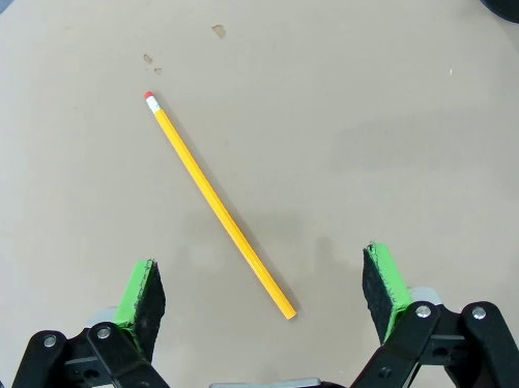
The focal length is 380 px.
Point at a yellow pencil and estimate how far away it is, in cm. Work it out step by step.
Pixel: (221, 206)
Edges: (145, 94), (292, 318)
Apparent size = sqrt((292 - 145)^2 + (318 - 94)^2) = 268 px
Real size: about 18.5 cm
Depth = focal length * real size / apparent size = 380 * 18.5 / 268 = 26.2 cm
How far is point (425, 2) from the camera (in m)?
0.24
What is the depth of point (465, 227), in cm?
22.2
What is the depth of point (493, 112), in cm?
22.6
